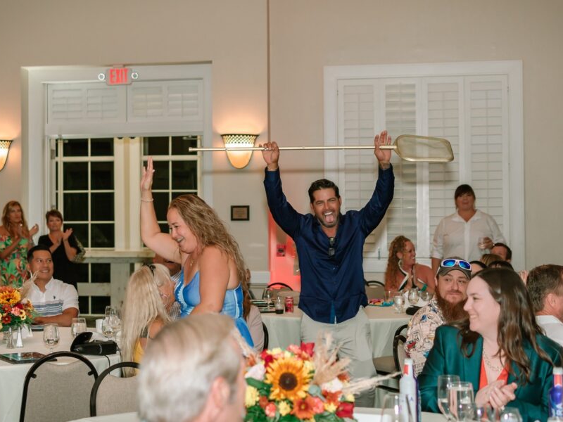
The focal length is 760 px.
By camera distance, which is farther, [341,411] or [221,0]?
[221,0]

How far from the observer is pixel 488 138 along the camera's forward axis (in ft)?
28.5

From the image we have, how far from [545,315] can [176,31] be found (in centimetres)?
635

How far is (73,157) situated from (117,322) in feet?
26.3

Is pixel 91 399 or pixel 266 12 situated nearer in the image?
pixel 91 399

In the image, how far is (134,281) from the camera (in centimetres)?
390

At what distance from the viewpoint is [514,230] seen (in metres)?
8.65

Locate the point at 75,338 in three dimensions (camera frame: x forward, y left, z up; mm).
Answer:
(4500, 1219, -757)

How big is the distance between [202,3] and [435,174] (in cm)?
339

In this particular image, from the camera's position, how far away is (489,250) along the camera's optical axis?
26.8ft

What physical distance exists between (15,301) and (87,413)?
109cm

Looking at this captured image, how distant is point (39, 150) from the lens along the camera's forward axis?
9.49 meters

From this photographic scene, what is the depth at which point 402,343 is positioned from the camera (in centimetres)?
540

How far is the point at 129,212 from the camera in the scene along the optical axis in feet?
41.1

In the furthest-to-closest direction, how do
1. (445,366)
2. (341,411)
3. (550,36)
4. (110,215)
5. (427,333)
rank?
(110,215) → (550,36) → (427,333) → (445,366) → (341,411)

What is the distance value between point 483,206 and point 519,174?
1.76ft

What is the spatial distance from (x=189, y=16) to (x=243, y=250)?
9.31 feet

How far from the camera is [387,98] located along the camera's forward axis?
8833 mm

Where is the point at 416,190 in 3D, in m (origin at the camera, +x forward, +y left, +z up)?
(8.82, -1.58, 0.24)

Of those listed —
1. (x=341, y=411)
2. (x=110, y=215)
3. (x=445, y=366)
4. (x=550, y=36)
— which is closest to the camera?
(x=341, y=411)

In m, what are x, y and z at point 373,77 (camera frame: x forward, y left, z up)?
(8.87, -1.07, 1.57)

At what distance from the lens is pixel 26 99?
9.42 meters
